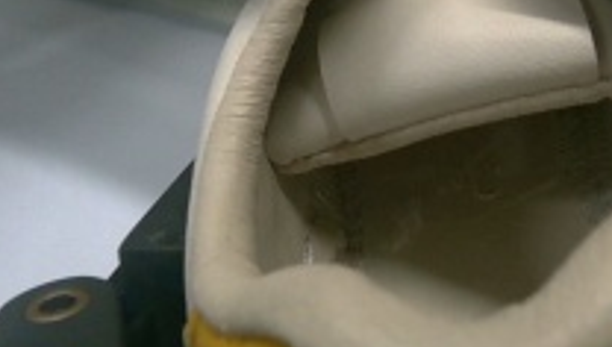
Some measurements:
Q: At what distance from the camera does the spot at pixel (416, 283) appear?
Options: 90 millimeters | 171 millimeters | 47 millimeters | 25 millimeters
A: 90 millimeters
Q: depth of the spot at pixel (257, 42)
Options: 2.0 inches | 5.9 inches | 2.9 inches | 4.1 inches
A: 2.9 inches
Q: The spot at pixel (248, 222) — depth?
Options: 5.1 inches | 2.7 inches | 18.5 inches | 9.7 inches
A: 2.7 inches
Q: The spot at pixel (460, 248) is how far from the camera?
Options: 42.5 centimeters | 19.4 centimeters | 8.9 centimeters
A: 8.9 centimeters
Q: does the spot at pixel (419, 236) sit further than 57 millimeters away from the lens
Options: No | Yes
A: Yes
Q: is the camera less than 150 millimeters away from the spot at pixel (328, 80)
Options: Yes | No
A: Yes
